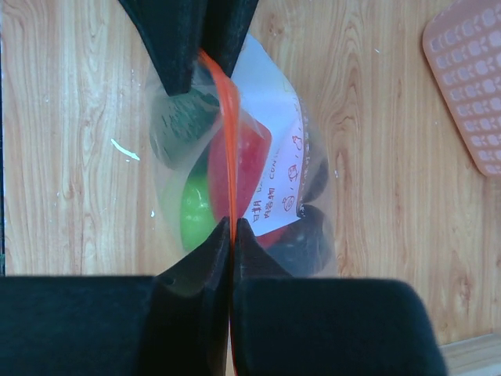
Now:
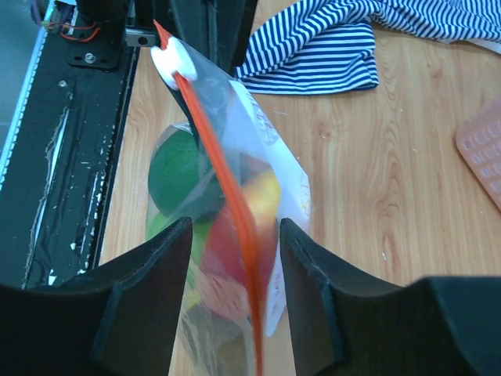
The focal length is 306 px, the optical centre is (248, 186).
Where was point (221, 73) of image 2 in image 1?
moved
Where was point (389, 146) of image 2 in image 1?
[350, 47]
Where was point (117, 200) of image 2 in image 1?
[12, 125]
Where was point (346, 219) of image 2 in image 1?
hidden
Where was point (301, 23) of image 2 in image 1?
out of view
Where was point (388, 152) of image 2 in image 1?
[348, 54]
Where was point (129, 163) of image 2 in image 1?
[19, 73]
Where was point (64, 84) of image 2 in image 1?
out of view
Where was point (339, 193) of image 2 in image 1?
hidden
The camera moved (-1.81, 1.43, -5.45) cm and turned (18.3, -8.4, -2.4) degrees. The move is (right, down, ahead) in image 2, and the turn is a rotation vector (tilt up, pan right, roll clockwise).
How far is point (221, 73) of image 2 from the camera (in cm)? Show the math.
Same point in image 1: it moved, so can't triangulate
Depth by eye ≈ 15.1 cm
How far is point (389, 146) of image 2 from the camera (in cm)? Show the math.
Same point in image 1: (350, 47)
Lens distortion: small
Corrected for the turn = (350, 47) rotated by (-18.3, 8.4, 2.4) degrees = (395, 154)
Parallax in y = 154 − 146 = 8 px, too small to triangulate
Depth by eye ≈ 43.8 cm
